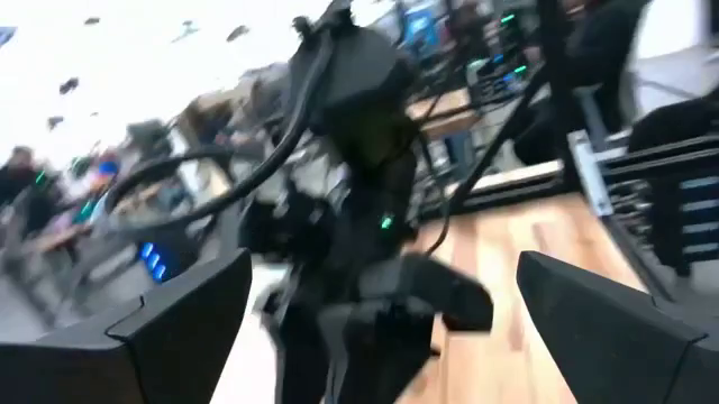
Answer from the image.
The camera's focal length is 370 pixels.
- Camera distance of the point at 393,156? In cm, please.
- 22.7 centimetres
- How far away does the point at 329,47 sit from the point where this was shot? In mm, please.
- 202 millimetres
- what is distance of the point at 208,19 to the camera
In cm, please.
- 344.8 centimetres
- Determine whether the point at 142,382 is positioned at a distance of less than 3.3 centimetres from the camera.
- nope
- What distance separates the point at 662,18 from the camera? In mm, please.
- 3560 millimetres
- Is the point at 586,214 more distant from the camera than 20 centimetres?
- yep
